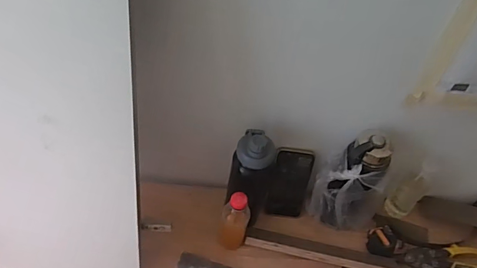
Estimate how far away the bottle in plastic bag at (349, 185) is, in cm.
79.9
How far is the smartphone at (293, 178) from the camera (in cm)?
85.1
